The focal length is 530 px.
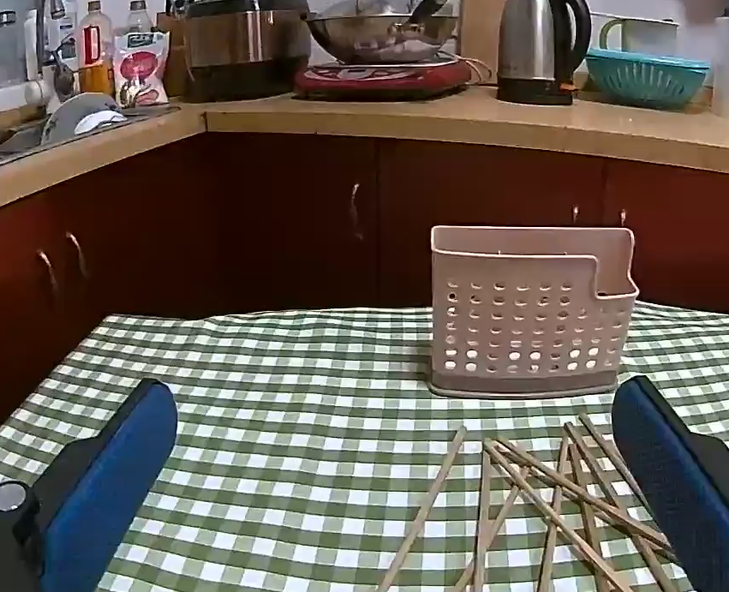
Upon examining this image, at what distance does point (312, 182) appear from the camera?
0.911m

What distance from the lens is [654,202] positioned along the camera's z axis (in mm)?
684

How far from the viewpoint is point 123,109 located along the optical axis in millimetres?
1051

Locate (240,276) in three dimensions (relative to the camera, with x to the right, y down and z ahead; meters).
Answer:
(-0.260, -0.038, 1.085)

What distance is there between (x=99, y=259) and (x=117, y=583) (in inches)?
23.58

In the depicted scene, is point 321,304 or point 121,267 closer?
point 121,267

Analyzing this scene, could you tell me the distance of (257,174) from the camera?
3.122ft

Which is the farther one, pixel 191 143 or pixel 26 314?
pixel 191 143

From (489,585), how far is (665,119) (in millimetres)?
805

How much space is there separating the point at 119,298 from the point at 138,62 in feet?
2.000

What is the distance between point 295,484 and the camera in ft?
1.287

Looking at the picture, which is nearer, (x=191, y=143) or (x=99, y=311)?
(x=99, y=311)

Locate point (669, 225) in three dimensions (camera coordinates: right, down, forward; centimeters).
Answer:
(45.4, -9.6, 68.9)

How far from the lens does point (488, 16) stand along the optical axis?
1118 mm

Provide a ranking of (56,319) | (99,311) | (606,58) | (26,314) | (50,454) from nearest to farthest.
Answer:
1. (50,454)
2. (26,314)
3. (56,319)
4. (99,311)
5. (606,58)

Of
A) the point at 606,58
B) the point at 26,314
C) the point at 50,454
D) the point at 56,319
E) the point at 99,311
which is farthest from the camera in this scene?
the point at 606,58

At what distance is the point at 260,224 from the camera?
3.281 ft

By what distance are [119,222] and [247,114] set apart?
0.985 feet

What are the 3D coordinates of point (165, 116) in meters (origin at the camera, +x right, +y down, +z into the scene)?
(-0.372, -0.321, 0.887)

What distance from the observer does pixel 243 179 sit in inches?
38.27

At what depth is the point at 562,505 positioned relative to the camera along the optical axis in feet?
1.166

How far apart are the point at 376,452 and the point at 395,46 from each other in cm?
79.9

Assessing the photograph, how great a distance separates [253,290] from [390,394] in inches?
25.87
